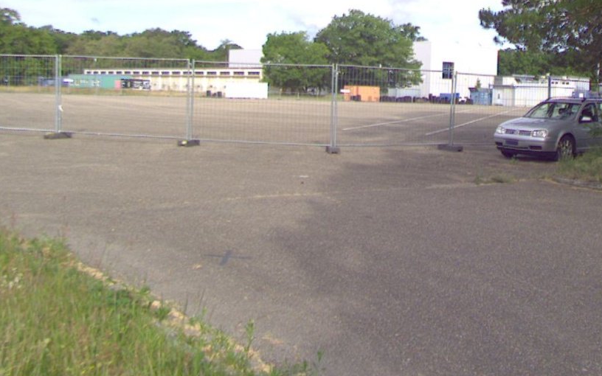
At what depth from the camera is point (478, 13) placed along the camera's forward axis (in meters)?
20.7

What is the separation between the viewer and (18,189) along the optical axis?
10310mm

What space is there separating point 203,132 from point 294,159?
766cm

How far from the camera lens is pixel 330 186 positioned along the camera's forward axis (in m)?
11.3

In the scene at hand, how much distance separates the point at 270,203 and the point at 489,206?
286cm

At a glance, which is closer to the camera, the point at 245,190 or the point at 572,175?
the point at 245,190

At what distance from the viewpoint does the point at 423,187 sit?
1158 centimetres

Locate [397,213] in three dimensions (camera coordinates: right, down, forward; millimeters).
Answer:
(1158, 289, 8748)

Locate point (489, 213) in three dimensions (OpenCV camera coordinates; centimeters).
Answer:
(233, 31, 893)

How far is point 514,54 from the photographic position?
19.9 metres

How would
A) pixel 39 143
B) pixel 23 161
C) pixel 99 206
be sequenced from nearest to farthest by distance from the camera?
pixel 99 206
pixel 23 161
pixel 39 143

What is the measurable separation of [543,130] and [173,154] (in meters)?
8.02

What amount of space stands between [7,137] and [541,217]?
1408 centimetres

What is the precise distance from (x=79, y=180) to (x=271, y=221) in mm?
4188

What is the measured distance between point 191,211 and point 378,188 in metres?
3.43

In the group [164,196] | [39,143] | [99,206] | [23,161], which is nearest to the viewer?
[99,206]

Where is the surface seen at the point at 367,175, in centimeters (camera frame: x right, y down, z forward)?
(118, -20, 1282)

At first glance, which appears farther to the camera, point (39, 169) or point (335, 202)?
point (39, 169)

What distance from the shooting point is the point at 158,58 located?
1773cm

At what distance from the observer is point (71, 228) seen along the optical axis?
25.4 feet

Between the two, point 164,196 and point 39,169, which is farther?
point 39,169

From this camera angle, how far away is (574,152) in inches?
636

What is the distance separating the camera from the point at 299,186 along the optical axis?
11095 millimetres
